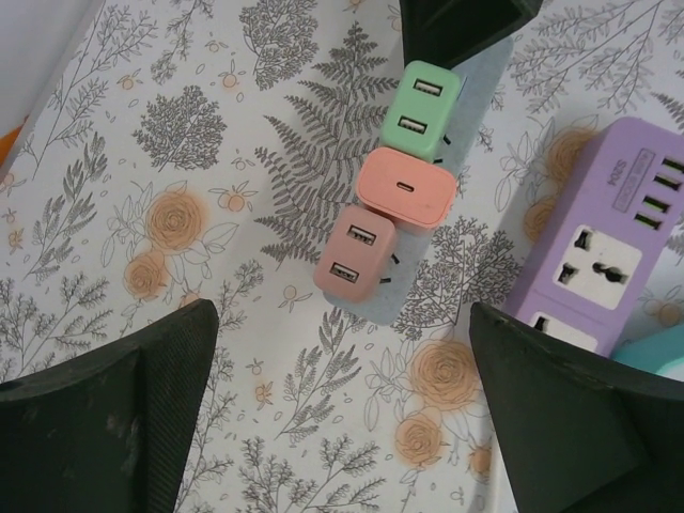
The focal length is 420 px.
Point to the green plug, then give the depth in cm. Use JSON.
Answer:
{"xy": [420, 111], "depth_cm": 18.3}

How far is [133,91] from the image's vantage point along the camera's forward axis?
0.282 m

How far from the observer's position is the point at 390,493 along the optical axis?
246 millimetres

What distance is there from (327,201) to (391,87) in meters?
0.082

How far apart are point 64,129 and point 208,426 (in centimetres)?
22.5

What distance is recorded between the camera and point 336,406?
253mm

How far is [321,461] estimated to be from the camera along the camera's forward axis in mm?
252

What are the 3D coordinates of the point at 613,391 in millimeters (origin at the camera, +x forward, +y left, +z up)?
(70, -47, -23)

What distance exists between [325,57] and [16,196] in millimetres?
234

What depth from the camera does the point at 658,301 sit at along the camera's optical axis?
0.234m

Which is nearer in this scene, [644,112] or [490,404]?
[490,404]

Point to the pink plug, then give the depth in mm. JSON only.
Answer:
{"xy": [356, 251], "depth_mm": 184}

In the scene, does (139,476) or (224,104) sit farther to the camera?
(224,104)

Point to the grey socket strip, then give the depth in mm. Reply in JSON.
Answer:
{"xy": [372, 310], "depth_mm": 227}

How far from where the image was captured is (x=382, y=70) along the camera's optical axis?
262 mm

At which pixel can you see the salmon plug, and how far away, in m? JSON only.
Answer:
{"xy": [406, 187], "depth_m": 0.188}

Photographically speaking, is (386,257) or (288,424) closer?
(386,257)

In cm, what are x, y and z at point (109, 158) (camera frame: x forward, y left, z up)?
(28.2, 15.5, 6.7)

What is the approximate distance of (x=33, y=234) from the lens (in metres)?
0.286

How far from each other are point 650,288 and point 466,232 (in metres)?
0.106

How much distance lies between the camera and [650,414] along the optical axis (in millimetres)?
61
